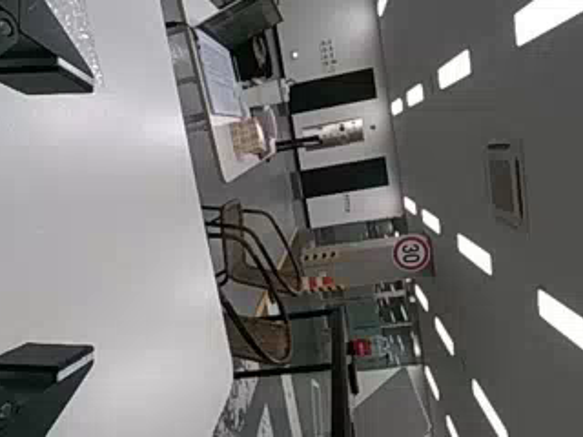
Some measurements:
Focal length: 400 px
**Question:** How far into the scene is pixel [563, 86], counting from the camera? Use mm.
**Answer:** 2851 mm.

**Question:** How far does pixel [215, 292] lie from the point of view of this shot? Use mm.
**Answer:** 641 mm.

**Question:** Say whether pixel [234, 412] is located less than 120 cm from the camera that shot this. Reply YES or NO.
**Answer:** NO.

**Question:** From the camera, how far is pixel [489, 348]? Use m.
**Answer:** 5.290 m.

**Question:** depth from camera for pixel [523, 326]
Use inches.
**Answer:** 163.6 in.

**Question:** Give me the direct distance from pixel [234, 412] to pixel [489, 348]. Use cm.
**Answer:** 382.5 cm.

